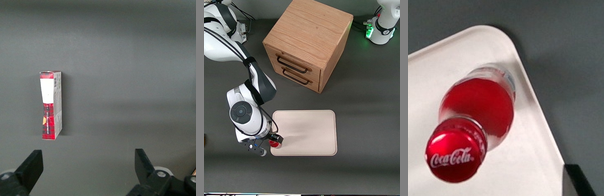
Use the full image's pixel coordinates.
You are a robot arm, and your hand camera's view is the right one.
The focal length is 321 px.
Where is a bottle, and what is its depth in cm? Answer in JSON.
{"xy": [468, 135], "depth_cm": 16.6}
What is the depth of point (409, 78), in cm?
32.9
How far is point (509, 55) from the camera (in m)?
0.318
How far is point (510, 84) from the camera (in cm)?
28.7
